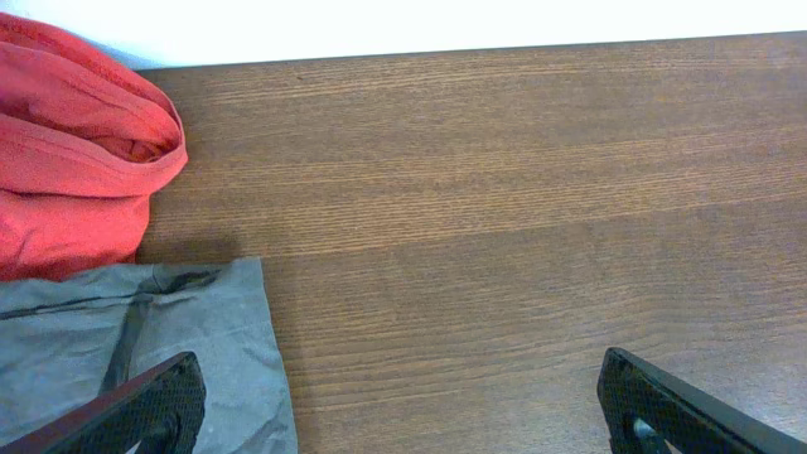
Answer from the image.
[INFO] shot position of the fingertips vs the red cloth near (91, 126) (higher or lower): Lower
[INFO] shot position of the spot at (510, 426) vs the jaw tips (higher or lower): Lower
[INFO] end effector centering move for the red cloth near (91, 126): 20 centimetres to the left, 2 centimetres up
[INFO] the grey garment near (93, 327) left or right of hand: Left
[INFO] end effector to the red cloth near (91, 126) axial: 19 centimetres
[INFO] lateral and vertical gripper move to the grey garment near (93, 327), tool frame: 18 centimetres to the left, 8 centimetres down
